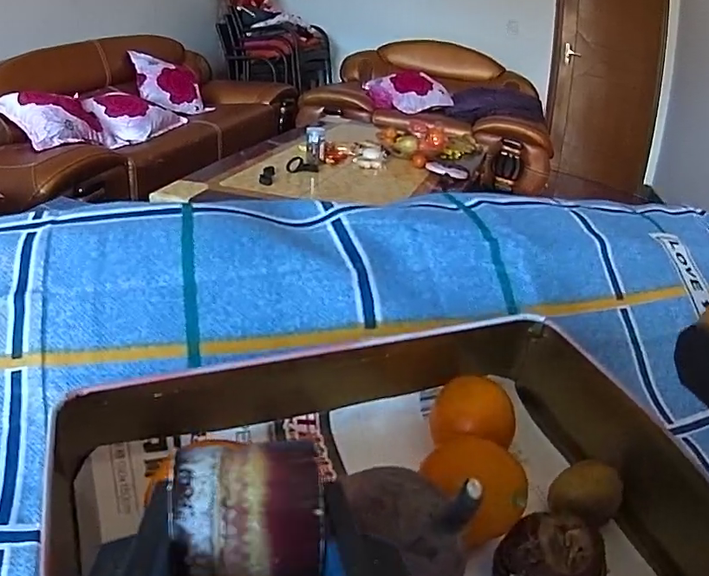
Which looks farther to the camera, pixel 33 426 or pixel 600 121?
pixel 600 121

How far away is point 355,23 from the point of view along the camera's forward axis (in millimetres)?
3773

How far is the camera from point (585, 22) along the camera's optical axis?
342.1cm

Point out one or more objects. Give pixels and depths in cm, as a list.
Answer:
- dark wrinkled fruit (547, 563): 14.2 cm
- pink tin tray (304, 359): 18.6 cm
- purple round fruit (390, 508): 12.8 cm
- small brown kiwi-like fruit (586, 488): 17.1 cm

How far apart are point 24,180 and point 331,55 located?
9.808 ft

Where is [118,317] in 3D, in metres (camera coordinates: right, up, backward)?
(-0.101, -0.011, -0.211)

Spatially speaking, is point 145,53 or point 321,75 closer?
point 145,53

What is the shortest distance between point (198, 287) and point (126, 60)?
2.93m

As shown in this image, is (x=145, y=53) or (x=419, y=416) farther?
(x=145, y=53)

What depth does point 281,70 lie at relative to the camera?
138.09 inches

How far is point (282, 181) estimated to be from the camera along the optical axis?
1509 mm

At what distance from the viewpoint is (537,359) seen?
22.8cm

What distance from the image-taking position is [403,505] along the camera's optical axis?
129mm

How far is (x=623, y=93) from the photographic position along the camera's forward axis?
11.723 feet

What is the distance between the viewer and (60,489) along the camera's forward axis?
129 mm

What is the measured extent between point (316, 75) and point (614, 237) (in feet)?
12.52

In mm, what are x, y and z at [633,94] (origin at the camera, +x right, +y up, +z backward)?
(2229, 1544, -3557)

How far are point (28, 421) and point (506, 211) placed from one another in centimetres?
26.8
